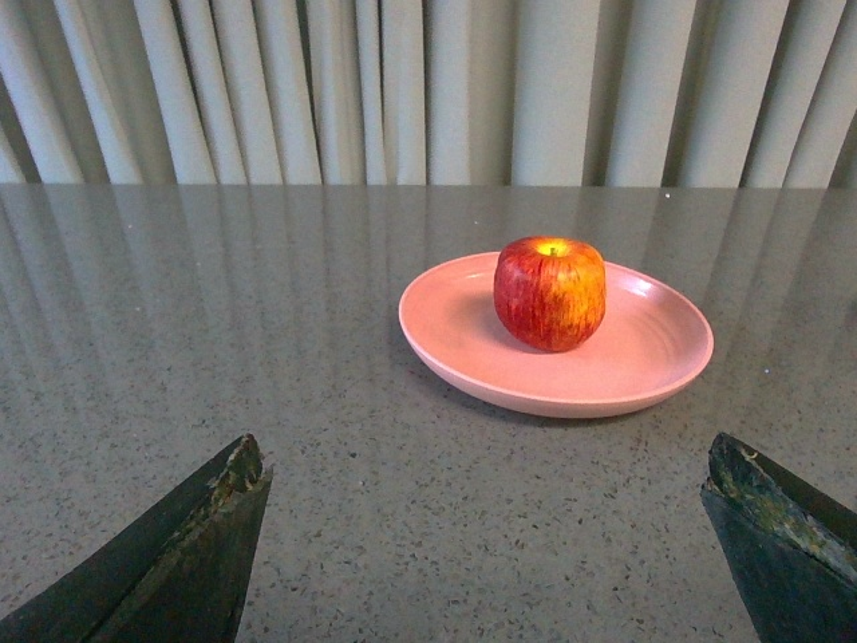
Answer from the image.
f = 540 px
Prompt: If the apple seen at 549,277 were slid right in the camera's view with the gripper held still, would the two get closer?
Response: no

Prompt: Where would you grab the plate seen at 650,347, its right or left side, to pull it out toward the nearest side edge of the image?
Response: right

